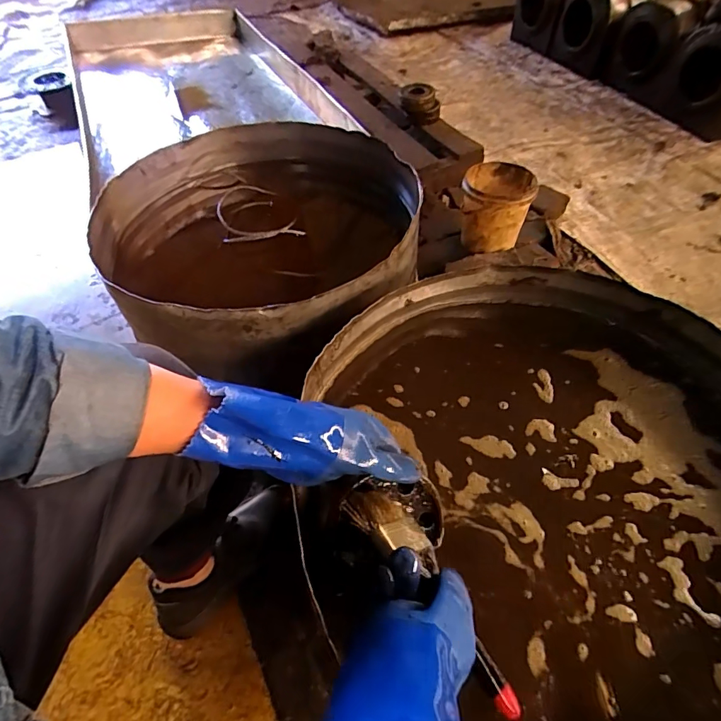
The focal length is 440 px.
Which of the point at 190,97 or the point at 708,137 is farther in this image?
the point at 190,97

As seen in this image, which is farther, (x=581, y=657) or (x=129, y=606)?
(x=129, y=606)

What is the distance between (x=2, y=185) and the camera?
1.59 m

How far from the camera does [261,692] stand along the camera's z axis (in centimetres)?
60.3

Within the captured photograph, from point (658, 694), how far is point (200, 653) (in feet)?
1.87

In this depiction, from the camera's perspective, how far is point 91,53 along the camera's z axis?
1.76m

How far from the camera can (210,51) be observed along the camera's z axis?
1.92 meters

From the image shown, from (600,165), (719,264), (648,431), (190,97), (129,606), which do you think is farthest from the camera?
(190,97)

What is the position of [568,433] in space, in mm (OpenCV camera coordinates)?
(238, 84, 502)

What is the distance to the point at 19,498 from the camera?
33.4 cm

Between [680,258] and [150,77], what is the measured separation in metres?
1.91

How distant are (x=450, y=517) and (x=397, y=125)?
4.057 ft

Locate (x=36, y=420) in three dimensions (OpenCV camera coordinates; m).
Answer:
(-0.222, 0.041, 0.302)

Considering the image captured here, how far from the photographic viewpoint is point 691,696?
35.8cm

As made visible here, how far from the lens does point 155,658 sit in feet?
2.08

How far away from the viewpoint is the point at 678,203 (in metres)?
1.08

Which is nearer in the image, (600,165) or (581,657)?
(581,657)

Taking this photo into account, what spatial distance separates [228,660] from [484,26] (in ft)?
6.64

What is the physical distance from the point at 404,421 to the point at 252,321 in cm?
23.6

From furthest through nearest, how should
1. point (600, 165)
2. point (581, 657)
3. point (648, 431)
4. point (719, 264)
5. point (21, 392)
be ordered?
point (600, 165) > point (719, 264) > point (648, 431) > point (581, 657) > point (21, 392)

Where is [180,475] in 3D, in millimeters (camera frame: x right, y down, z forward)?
(-168, 107, 411)

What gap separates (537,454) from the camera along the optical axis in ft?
1.61

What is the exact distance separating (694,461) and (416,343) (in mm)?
358
